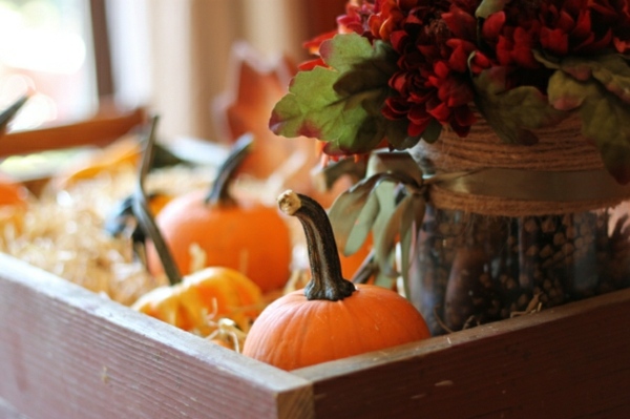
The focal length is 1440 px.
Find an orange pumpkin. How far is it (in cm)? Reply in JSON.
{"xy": [329, 307], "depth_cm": 68.5}
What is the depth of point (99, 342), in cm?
72.5
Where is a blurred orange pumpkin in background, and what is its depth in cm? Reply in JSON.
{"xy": [226, 230], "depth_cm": 92.7}
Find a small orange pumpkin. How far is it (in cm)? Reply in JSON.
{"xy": [196, 287], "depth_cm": 82.3}
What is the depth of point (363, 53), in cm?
70.0
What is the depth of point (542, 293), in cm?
71.5
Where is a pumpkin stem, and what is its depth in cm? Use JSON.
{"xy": [147, 213], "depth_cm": 85.3}
